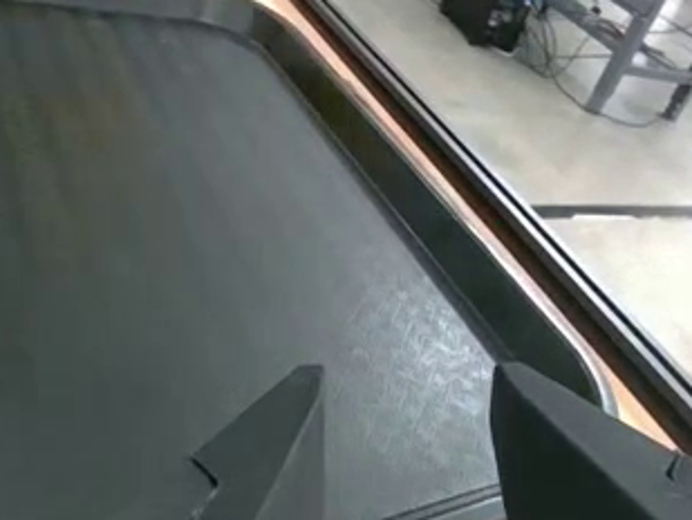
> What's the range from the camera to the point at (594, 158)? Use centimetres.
277 centimetres or so.
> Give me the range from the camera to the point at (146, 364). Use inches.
11 inches or so.
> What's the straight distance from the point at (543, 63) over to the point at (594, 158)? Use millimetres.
Approximately 810 millimetres.
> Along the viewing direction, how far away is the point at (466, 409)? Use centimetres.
Roughly 31 centimetres from the viewpoint.
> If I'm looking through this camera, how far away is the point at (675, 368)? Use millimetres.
350 millimetres from the camera.
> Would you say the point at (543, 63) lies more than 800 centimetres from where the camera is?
no
